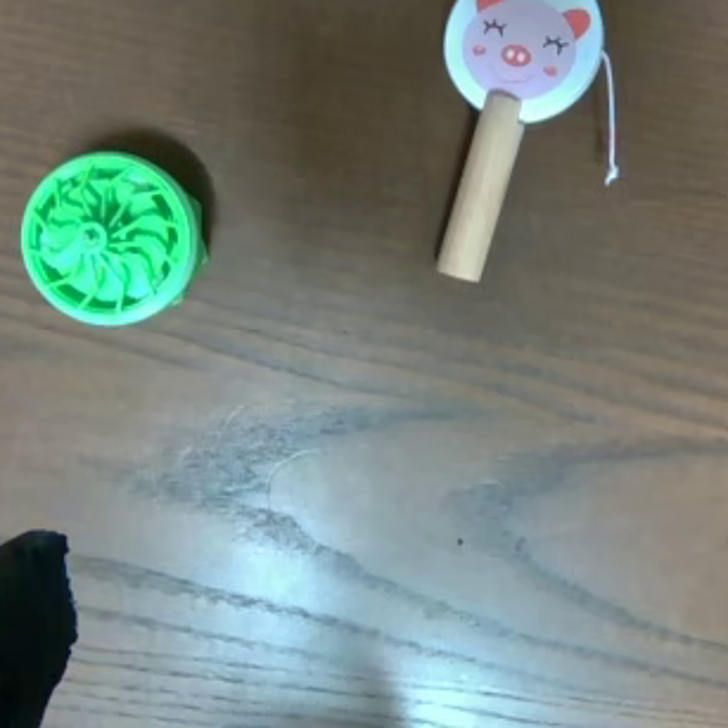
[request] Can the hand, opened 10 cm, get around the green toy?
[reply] Yep.
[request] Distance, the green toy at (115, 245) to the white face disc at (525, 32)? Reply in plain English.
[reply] My estimate is 14 cm.
